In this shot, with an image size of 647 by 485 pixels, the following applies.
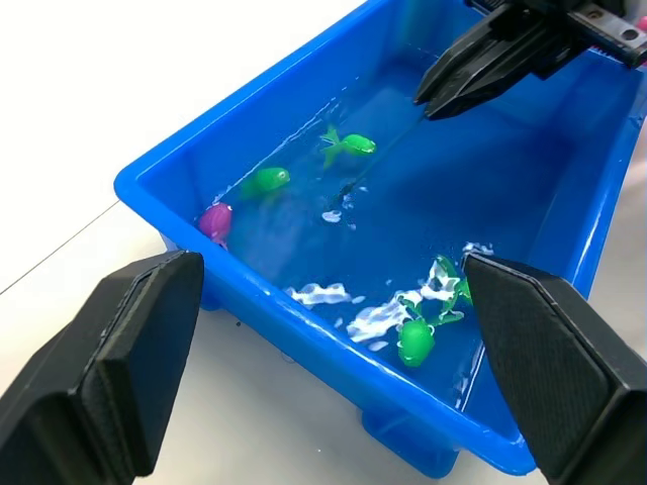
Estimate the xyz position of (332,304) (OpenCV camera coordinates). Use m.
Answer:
(0.005, 0.035, 0.221)

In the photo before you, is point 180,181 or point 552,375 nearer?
point 552,375

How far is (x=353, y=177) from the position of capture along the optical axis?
0.894 feet

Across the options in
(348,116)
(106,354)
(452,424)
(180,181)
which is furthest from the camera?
(348,116)

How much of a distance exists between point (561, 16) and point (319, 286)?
18.2 cm

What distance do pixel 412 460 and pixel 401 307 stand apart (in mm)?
76

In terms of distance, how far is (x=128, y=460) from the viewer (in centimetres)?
6.4

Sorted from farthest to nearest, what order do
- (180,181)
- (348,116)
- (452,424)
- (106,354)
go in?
(348,116) > (180,181) > (452,424) > (106,354)

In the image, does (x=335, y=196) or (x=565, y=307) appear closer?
(x=565, y=307)

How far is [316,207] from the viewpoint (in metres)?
0.257

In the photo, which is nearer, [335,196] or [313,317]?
[313,317]

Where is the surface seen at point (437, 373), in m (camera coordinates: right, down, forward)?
(0.060, 0.069, 0.206)

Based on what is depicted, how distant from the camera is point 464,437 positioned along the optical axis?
0.132m

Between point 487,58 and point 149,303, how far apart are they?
197 mm

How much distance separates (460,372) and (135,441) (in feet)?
0.588

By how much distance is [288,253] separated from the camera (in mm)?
237

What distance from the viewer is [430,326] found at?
21.6 centimetres

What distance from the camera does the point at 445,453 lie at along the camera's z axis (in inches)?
7.09

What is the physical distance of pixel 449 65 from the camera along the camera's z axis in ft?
0.647

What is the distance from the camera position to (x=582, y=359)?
0.199 ft

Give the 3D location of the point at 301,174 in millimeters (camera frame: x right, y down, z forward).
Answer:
(-14, -46, 268)

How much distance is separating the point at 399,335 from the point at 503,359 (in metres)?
0.131

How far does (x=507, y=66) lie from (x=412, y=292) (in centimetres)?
12.7
